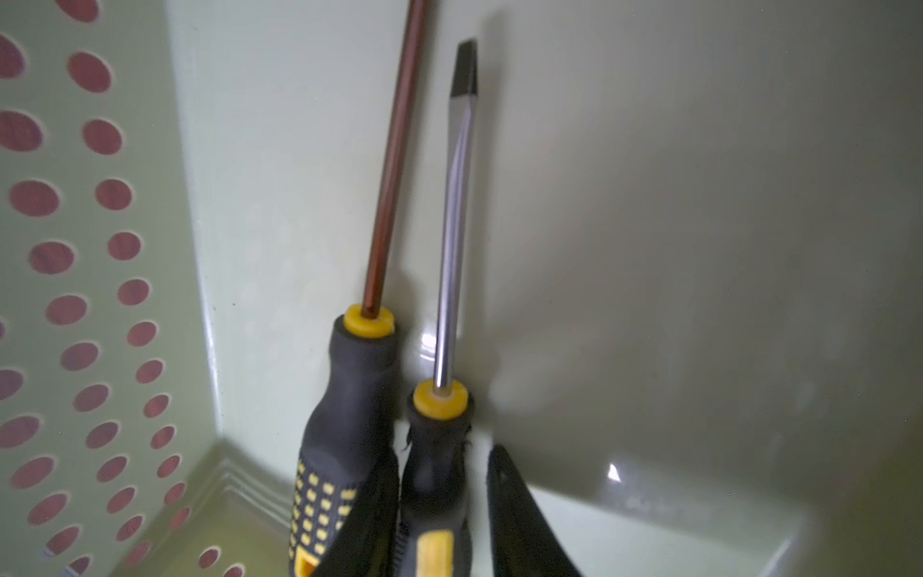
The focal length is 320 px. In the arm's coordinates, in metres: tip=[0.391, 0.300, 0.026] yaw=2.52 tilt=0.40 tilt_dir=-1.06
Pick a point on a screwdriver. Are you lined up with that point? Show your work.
Screwdriver: pixel (434, 537)
Where the gripper would land: (441, 466)
Gap right in the image ~ 0.004 m
Gap up in the image ~ -0.008 m
Image right, in the arm's axes = (cos(yaw), sin(yaw)) = (cos(2.52), sin(2.52)) = (-0.813, 0.582)
Image up, in the arm's axes = (-sin(yaw), cos(yaw)) = (-0.582, -0.813)
Move = gap right * image right + gap up * image up = 0.004 * (-0.813, 0.582) + (-0.008) * (-0.582, -0.813) = (0.001, 0.009) m
New position = tip + move = (0.391, 0.300) + (0.001, 0.009) = (0.392, 0.309) m
Distance to move = sqrt(0.001**2 + 0.009**2) = 0.009 m
Lined up (within 0.02 m)? 0.009 < 0.02, so yes
